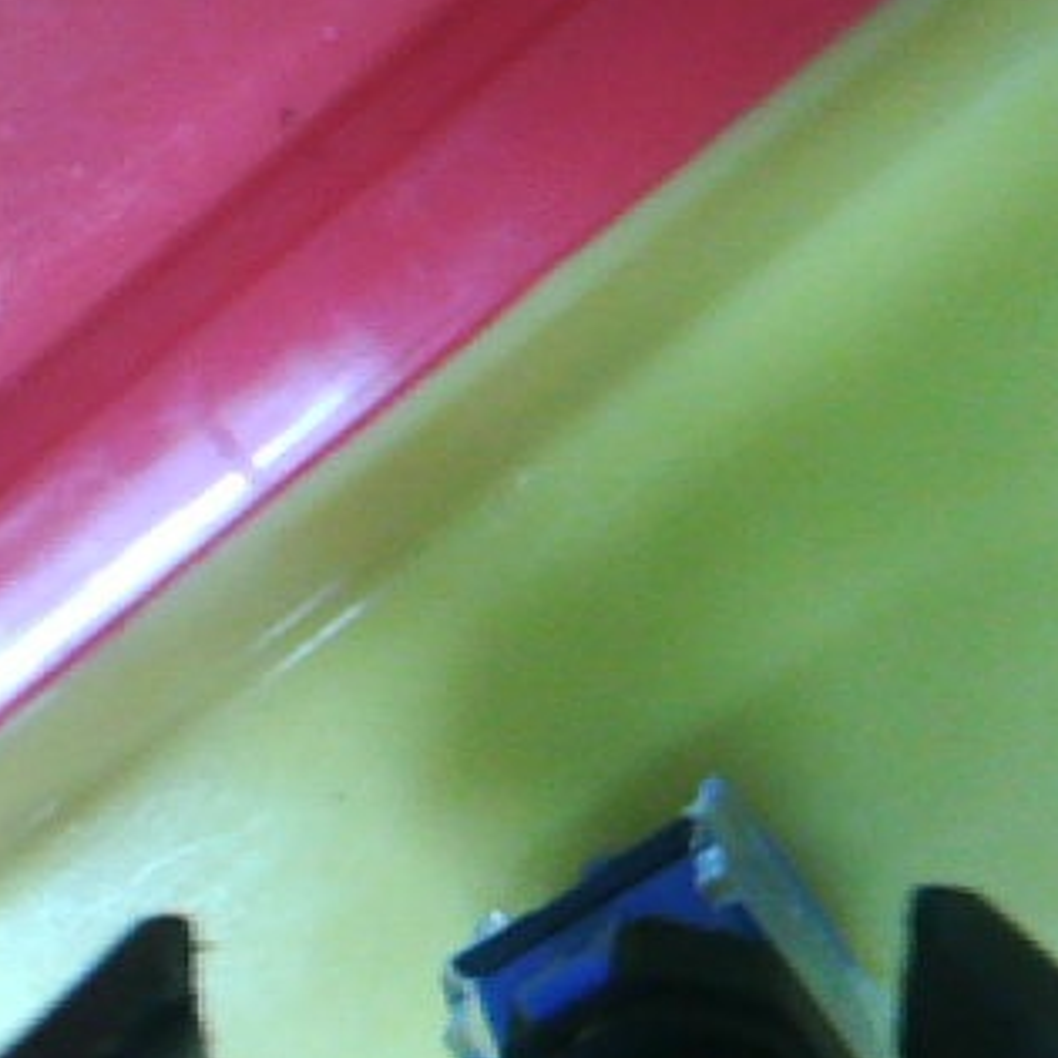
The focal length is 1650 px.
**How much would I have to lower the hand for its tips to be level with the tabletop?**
48 millimetres

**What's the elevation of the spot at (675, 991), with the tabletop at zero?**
41 millimetres

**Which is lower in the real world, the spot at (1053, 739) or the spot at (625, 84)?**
the spot at (1053, 739)

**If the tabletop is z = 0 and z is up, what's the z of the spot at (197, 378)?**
29 millimetres

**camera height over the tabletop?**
157 millimetres

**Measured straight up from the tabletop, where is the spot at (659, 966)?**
38 millimetres

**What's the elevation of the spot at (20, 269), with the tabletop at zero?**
0 millimetres

